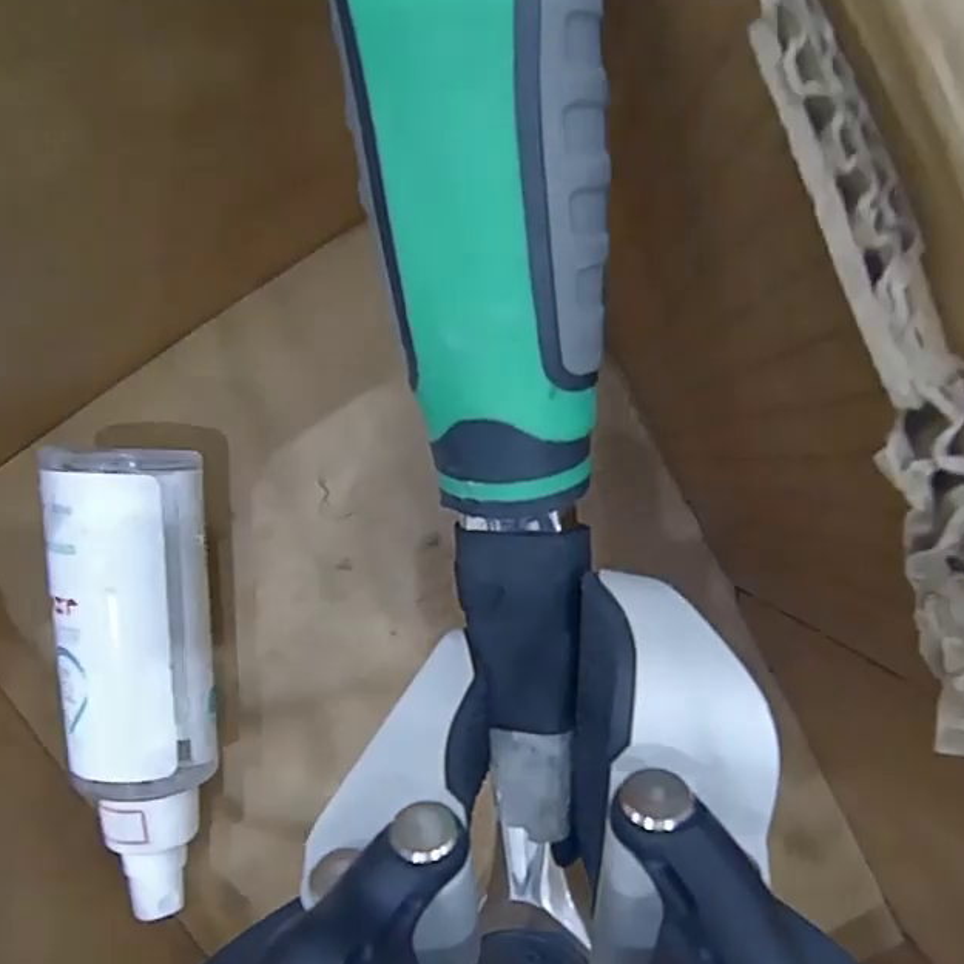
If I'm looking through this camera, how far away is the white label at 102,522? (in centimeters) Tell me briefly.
Looking through the camera, the white label at 102,522 is about 18.7 cm away.

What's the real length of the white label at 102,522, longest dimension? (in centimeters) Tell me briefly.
Lengthwise, the white label at 102,522 comes in at around 8.5 cm.

